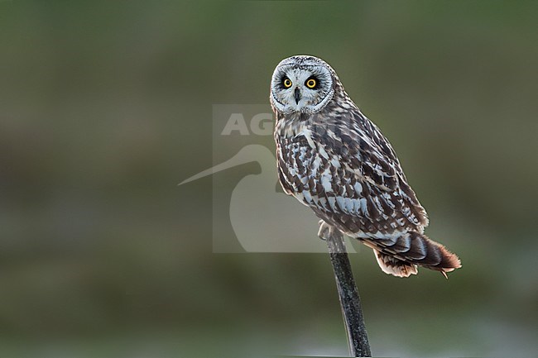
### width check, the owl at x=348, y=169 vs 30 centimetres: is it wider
no

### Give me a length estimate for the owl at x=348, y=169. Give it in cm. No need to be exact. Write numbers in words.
thirty-five centimetres

